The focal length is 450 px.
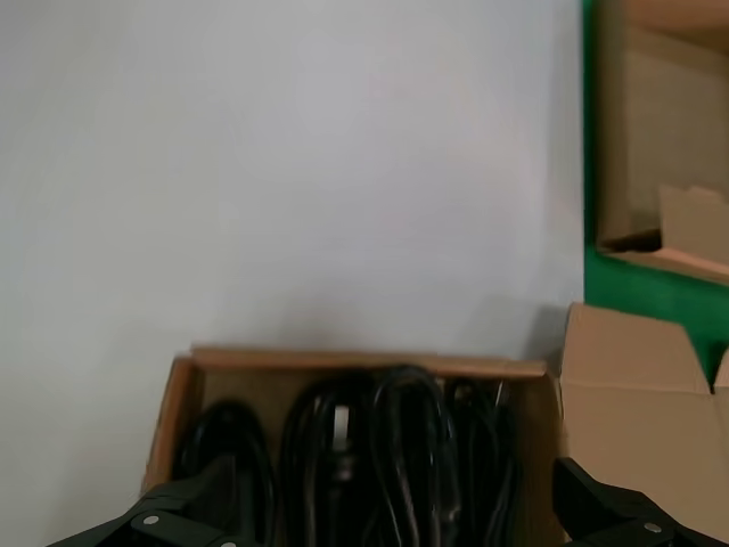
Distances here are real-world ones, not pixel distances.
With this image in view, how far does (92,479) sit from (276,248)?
0.465ft

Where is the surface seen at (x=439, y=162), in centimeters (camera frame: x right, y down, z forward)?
(4.8, -7.6, 29.9)

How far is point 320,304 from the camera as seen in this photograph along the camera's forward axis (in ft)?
0.828

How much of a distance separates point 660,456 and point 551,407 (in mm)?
114

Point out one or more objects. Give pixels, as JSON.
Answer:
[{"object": "cables", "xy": [376, 456]}]

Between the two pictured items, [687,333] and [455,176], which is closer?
[455,176]

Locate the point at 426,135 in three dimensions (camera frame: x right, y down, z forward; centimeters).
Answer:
(4.0, -9.6, 30.2)

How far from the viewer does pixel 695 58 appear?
0.411 meters

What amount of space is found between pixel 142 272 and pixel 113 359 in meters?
0.046

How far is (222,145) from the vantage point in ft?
0.853

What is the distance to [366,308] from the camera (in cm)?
25.9

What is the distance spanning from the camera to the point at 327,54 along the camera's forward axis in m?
0.296

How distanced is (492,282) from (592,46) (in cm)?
23.7

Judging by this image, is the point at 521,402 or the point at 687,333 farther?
the point at 687,333

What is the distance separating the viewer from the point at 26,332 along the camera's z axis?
0.211 metres

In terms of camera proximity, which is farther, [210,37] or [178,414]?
[210,37]

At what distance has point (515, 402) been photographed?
256 millimetres

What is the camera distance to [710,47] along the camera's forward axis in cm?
41.3
